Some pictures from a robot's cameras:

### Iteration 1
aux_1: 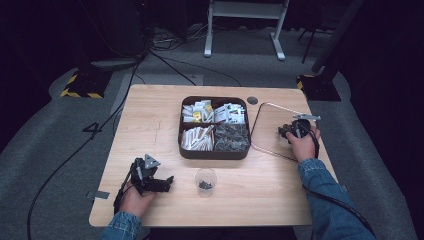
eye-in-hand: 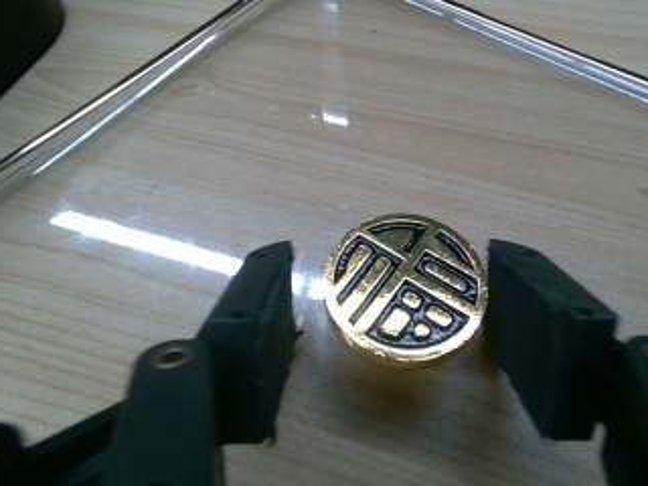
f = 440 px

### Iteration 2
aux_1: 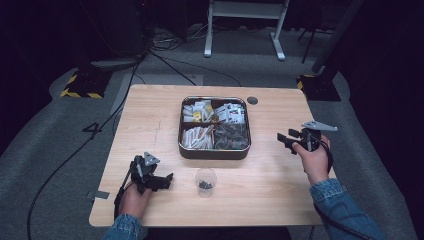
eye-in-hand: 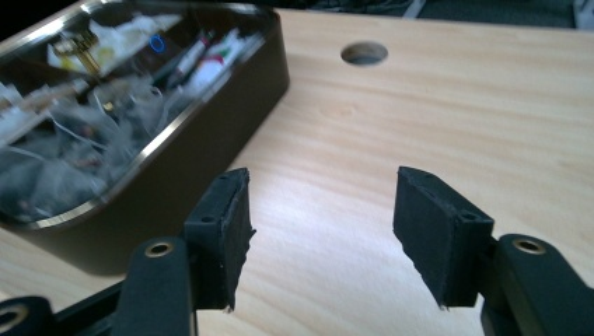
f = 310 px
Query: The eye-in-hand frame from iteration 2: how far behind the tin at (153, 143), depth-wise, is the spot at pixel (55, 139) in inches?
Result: 1.6 inches
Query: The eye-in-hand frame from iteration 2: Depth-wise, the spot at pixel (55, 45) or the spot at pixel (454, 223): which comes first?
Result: The spot at pixel (454, 223)
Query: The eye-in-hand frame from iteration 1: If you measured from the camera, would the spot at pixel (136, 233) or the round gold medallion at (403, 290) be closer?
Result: The round gold medallion at (403, 290)
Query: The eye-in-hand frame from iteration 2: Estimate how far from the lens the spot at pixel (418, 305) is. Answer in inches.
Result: 6.5 inches
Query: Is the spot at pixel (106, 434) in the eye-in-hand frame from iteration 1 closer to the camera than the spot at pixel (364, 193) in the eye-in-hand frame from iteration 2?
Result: Yes
